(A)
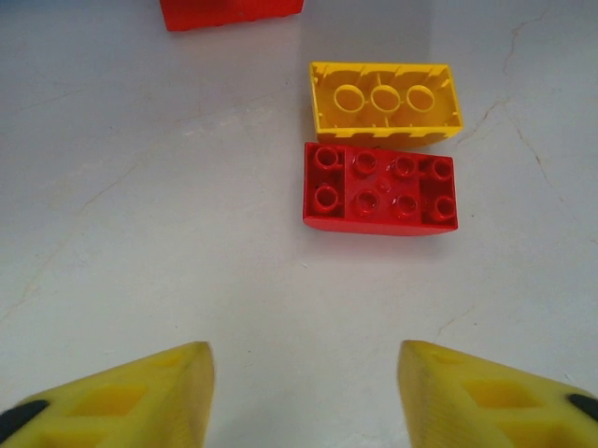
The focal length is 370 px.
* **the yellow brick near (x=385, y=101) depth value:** 15.5 cm
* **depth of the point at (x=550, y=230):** 17.6 cm
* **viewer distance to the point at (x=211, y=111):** 16.1 cm
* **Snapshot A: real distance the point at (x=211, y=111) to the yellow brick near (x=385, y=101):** 7.5 cm
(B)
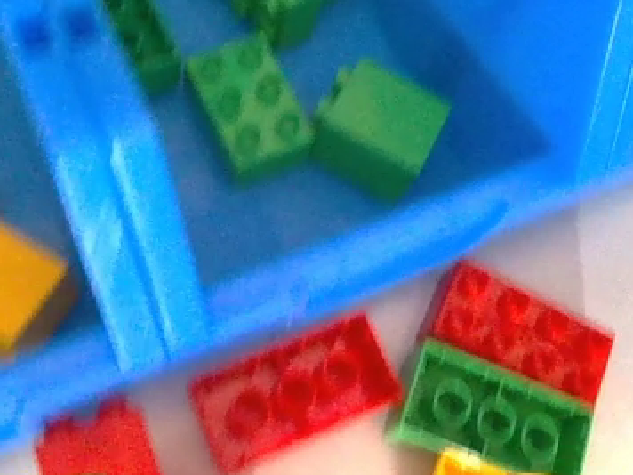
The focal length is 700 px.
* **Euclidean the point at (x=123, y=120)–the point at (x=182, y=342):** 6.3 cm
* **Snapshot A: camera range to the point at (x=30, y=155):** 14.4 cm
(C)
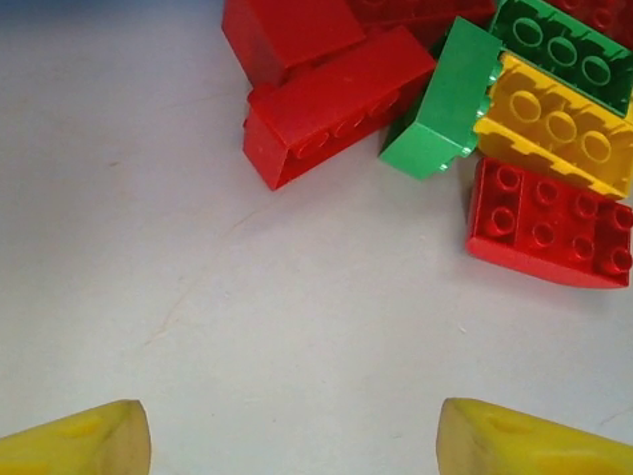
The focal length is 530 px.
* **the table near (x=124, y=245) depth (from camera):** 16.7 cm
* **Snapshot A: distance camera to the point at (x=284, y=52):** 17.4 cm
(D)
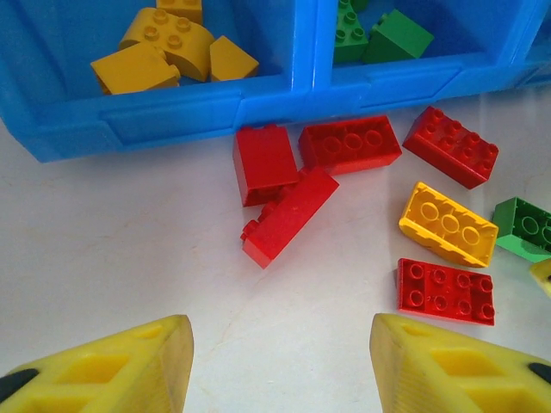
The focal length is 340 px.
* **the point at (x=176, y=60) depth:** 22.5 cm
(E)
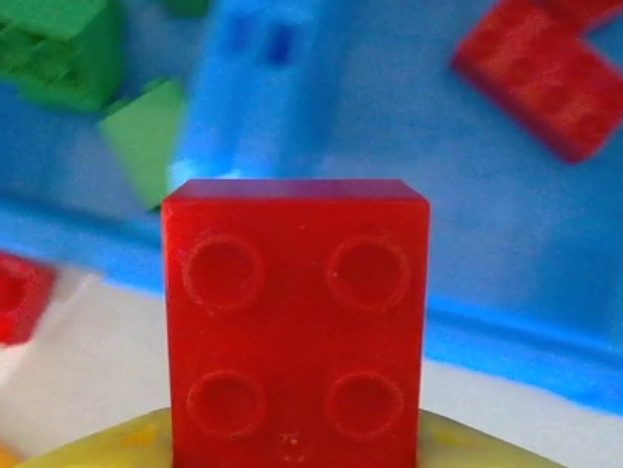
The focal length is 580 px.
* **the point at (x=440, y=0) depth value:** 23.7 cm
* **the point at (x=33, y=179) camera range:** 23.6 cm
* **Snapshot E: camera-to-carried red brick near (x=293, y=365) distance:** 7.1 cm
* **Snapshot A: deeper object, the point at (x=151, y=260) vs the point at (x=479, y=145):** The point at (x=479, y=145)
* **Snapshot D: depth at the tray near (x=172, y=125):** 18.3 cm
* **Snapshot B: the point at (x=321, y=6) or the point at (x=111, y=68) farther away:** The point at (x=321, y=6)
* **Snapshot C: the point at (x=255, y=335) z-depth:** 17.2 cm
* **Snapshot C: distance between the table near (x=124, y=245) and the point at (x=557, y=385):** 16.2 cm
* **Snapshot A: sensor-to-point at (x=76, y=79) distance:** 15.4 cm
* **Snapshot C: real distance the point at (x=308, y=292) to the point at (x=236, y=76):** 8.3 cm
